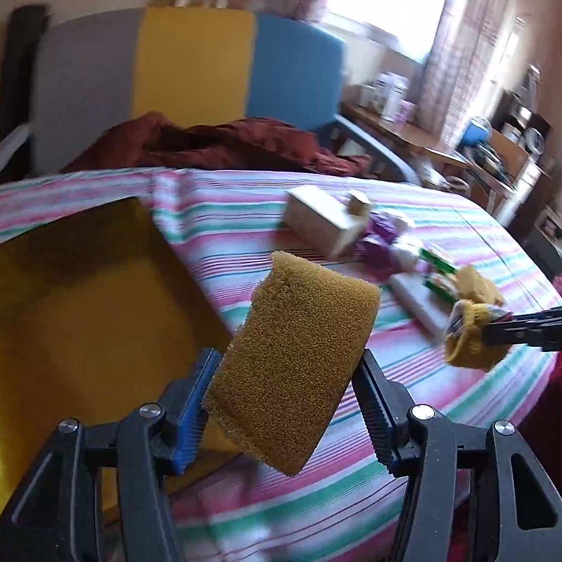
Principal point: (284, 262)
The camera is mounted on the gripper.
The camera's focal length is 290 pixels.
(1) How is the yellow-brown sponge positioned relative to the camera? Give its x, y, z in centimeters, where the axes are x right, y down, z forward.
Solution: (0.4, 2.7, 10.0)
